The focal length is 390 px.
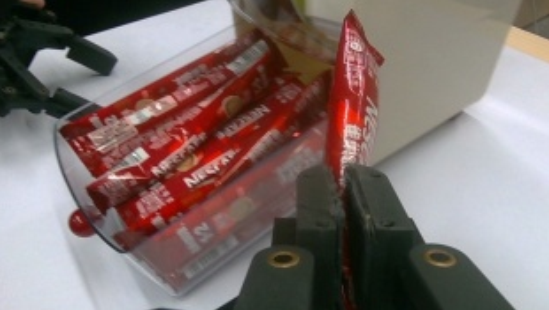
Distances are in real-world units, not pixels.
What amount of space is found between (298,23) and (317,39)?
0.044ft

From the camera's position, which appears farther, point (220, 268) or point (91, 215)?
point (220, 268)

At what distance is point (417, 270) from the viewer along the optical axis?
0.219 feet

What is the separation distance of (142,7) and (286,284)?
0.573m

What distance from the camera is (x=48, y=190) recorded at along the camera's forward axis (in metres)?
0.286

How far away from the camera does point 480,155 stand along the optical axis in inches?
11.14

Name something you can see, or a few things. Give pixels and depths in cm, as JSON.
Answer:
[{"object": "drawer", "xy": [87, 201], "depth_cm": 21.2}]

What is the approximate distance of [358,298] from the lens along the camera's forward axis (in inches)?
3.22

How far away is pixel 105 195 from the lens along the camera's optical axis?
0.712 feet

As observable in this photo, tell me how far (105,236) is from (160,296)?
52 mm

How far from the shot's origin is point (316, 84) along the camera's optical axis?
0.227 metres

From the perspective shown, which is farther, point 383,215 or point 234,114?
point 234,114

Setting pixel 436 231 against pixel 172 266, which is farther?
pixel 436 231

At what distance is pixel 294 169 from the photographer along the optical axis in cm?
21.0

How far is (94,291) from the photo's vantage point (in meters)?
0.226

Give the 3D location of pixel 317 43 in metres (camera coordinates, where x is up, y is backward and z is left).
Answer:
(0.059, -0.204, -0.023)

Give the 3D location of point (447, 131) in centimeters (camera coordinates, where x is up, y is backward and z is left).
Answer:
(1.9, -30.3, -14.0)

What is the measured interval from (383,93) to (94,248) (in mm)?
201
